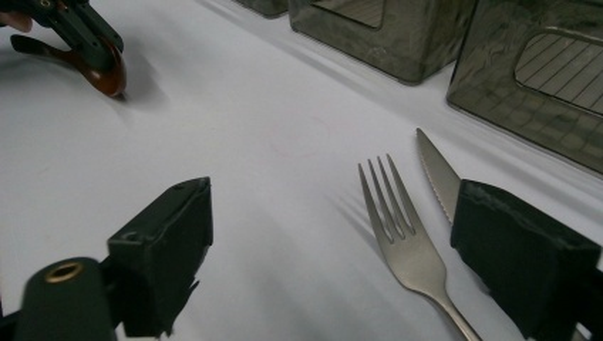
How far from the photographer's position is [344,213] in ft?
0.507

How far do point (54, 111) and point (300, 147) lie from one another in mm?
203

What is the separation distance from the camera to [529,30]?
15.2cm

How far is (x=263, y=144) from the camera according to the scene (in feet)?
0.640

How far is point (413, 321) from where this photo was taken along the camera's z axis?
0.389 feet

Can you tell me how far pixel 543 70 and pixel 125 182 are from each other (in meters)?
0.295

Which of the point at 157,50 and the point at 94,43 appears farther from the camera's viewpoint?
the point at 157,50

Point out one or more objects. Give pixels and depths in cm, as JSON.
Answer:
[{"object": "steel fork", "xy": [398, 235], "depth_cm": 14.4}, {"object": "steel knife", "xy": [435, 171], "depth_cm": 16.6}]

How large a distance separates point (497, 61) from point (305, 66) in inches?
5.40

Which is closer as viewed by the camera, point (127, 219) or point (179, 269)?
point (179, 269)

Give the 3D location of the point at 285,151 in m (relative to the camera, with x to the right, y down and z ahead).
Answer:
(-0.010, -0.012, 0.189)

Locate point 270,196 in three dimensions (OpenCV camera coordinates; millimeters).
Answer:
(-16, 14, 166)

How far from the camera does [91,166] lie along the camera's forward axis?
7.69 inches

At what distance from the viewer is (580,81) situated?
0.211 m

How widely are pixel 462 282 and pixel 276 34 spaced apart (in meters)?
0.262

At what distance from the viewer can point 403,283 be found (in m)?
0.128

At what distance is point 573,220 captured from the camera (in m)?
0.141

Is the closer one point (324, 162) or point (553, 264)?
point (553, 264)
